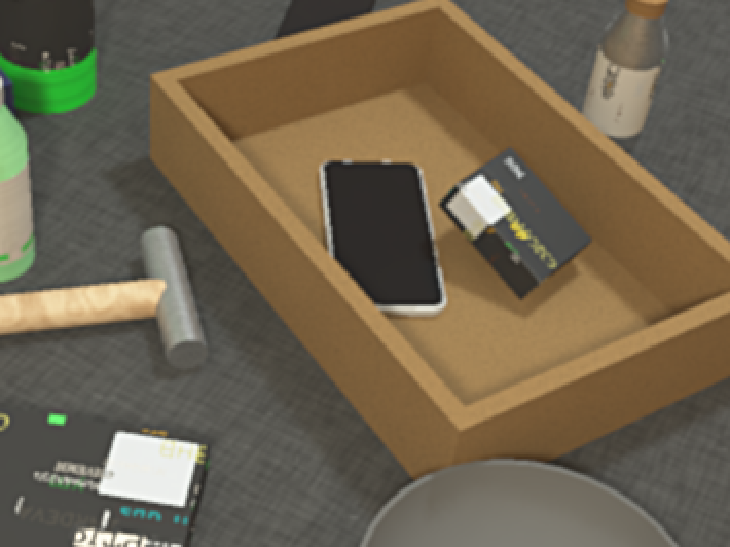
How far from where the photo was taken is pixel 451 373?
93.9 cm

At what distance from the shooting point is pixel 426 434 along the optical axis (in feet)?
2.760

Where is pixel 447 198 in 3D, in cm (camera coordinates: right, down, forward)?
(5.7, -5.2, 99.8)

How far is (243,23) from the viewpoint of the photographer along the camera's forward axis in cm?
122.0

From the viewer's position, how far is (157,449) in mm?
828

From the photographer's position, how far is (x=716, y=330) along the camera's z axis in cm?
91.2

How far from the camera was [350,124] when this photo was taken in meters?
1.127

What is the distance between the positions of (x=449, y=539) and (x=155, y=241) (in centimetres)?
29.8

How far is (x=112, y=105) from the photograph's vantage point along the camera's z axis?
111.6cm

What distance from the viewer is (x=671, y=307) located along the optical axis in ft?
3.299

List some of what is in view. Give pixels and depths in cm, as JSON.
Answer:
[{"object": "bottle", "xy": [628, 66], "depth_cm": 109.0}]

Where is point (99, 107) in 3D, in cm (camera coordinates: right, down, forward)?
(-20.7, -12.9, 111.3)
